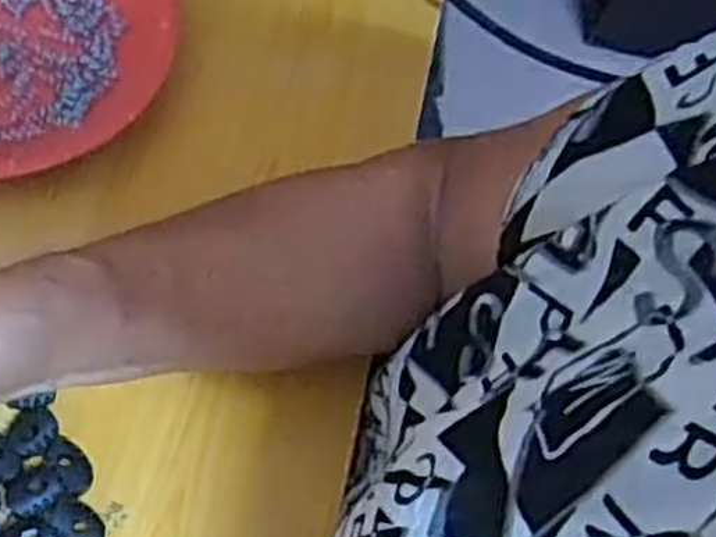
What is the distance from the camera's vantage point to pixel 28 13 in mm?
485

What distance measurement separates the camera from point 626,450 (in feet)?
0.792

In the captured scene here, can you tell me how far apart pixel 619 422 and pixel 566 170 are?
0.102m

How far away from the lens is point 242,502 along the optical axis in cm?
40.1

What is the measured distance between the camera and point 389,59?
54.2 centimetres

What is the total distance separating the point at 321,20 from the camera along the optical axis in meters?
0.550

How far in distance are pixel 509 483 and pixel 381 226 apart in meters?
0.135

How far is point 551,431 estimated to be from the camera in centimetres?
25.7

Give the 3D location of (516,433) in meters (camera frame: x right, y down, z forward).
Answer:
(0.037, 0.042, 0.267)

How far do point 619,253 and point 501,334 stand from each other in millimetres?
46

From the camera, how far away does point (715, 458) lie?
0.764 feet

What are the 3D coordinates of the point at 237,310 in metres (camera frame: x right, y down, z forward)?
(-0.043, 0.015, 0.341)

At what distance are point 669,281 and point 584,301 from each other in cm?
2.5

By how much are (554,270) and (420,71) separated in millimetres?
263

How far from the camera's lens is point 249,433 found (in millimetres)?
411

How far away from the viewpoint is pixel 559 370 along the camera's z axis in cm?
27.9

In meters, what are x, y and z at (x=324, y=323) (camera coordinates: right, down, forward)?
(-0.014, 0.020, 0.364)
